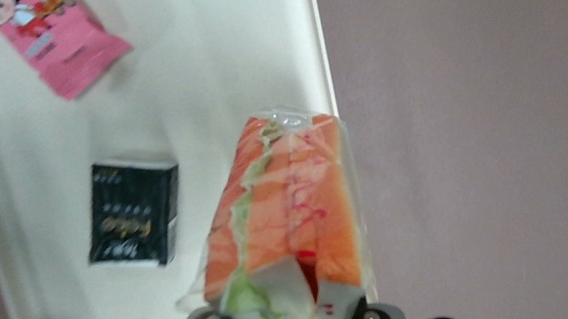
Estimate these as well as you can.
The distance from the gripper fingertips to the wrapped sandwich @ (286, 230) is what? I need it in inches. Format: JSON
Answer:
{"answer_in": 1.9}
